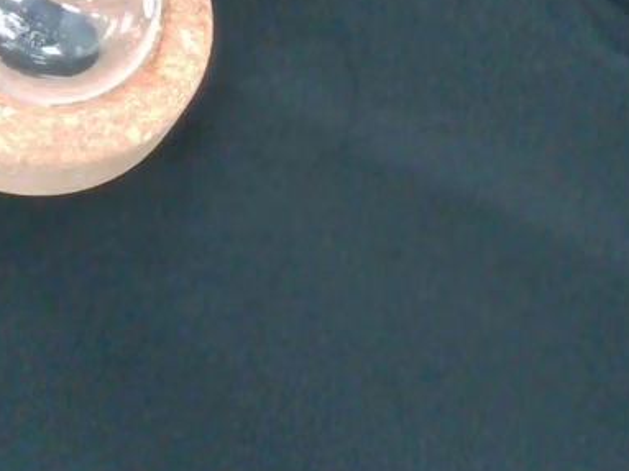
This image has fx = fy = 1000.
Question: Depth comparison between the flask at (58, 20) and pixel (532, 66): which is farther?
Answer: pixel (532, 66)

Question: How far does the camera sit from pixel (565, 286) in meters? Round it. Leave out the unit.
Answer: 0.30

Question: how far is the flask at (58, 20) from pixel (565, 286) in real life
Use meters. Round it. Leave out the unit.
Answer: 0.17

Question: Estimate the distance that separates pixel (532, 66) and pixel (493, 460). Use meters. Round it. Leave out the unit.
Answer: 0.12

